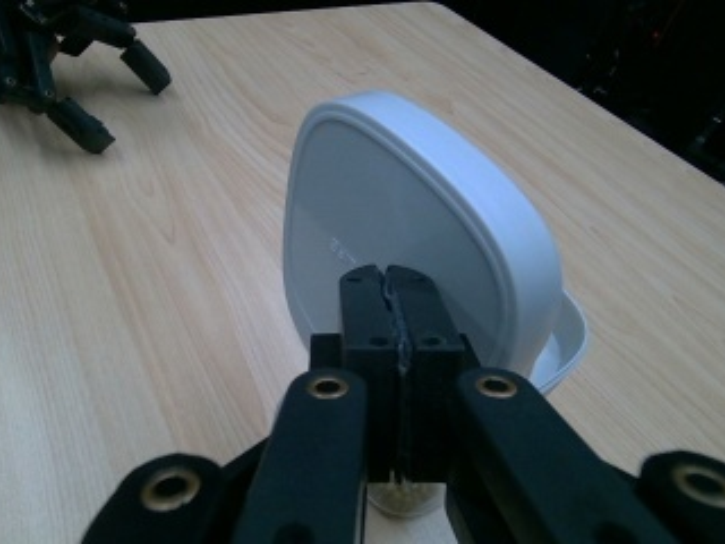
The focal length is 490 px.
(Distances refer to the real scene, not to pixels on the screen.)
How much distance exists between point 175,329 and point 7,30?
0.752ft

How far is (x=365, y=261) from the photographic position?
0.424ft

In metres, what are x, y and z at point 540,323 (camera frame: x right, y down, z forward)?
(0.032, 0.009, 0.091)

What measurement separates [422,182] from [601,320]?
285 millimetres

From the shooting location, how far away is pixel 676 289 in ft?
1.21

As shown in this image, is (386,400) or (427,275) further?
(427,275)

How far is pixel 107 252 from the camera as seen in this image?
0.950 feet

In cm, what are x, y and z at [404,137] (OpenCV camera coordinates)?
(0.8, -2.5, 9.3)

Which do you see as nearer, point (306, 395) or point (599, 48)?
point (306, 395)

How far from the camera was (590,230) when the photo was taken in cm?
39.8

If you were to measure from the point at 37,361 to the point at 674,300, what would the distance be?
1.323ft

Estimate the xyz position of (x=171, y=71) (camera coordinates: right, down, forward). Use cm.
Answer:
(-17.6, -18.4, 44.2)

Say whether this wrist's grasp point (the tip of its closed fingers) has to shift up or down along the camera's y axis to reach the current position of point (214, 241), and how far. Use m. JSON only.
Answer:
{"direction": "up", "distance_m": 0.026}

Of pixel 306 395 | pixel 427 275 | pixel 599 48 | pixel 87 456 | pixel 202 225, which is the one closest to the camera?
pixel 306 395

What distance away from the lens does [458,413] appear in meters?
0.07

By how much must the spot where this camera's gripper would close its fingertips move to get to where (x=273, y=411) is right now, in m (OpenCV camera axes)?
(-0.049, 0.063, 0.131)

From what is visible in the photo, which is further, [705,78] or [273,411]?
[705,78]

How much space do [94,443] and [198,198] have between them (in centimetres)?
17.7

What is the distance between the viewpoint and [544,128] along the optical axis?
1.647ft

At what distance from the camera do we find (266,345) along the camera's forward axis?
268mm

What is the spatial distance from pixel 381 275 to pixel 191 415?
0.531ft

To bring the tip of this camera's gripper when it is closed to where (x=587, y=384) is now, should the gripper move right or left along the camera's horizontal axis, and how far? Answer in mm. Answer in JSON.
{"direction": "right", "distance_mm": 128}

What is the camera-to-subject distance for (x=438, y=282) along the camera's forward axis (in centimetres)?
9.9

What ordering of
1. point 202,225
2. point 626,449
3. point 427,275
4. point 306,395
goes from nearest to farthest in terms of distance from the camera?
1. point 306,395
2. point 427,275
3. point 626,449
4. point 202,225

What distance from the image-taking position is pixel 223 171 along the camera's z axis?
363 millimetres

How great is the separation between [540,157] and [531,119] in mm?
71

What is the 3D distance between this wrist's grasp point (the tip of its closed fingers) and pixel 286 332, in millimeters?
172
